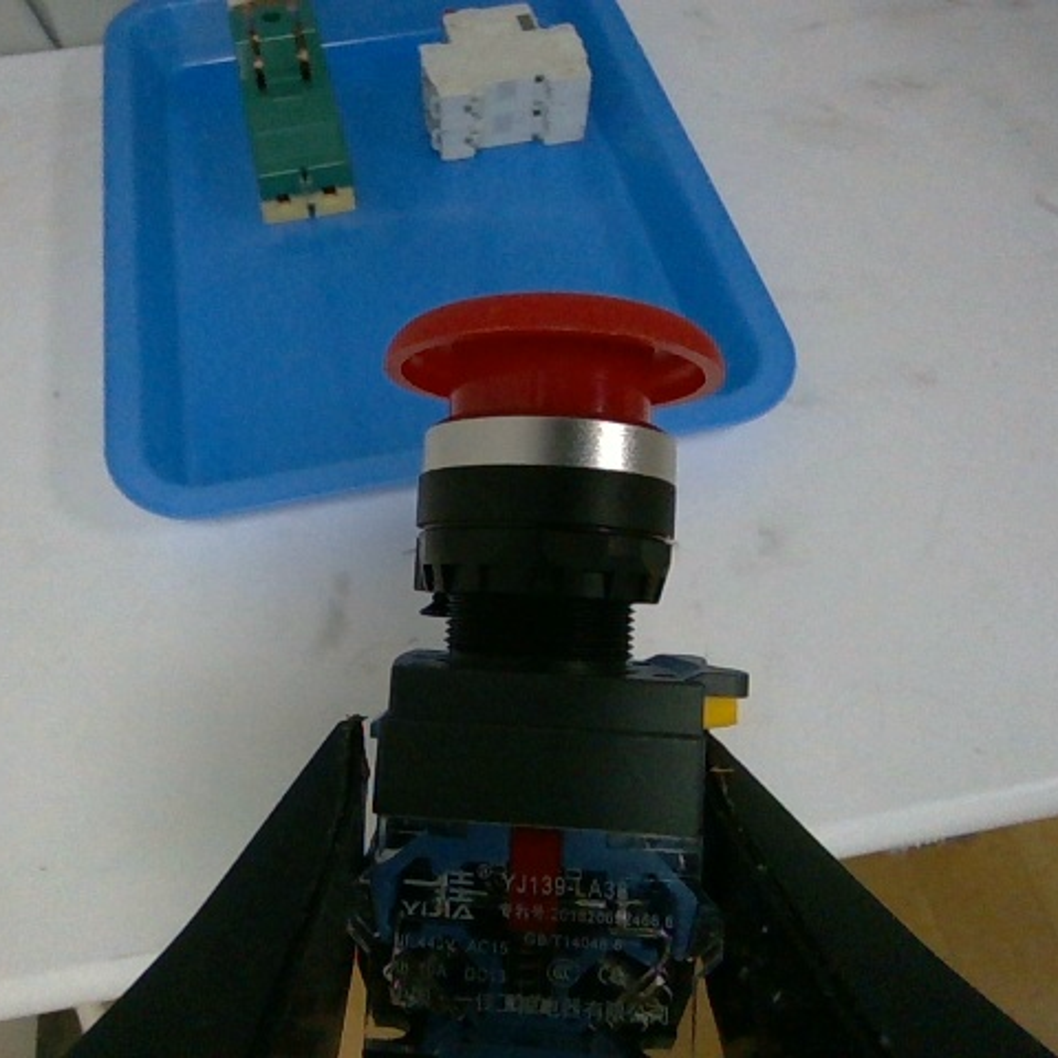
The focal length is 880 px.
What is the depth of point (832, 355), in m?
0.372
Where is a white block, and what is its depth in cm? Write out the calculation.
Pixel: (503, 84)
Edges: (423, 90), (587, 65)
Size in the image = √((587 - 423)² + (90 - 65)²) = 166 px
Real size ≈ 7.7 cm
Distance from the camera = focal length · real size / size in the image = 880 · 7.7 / 166 = 40.8 cm
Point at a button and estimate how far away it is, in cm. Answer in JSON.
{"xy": [543, 620], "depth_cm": 8.5}
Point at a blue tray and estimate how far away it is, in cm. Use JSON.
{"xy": [168, 331], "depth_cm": 37.0}
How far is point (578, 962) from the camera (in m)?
0.079
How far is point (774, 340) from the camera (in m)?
0.336
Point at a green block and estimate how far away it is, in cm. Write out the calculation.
Pixel: (292, 113)
Edges: (244, 114), (336, 99)
Size in the image = √((336 - 244)² + (114 - 99)²) = 93 px
Real size ≈ 4.3 cm
Distance from the camera = focal length · real size / size in the image = 880 · 4.3 / 93 = 40.7 cm
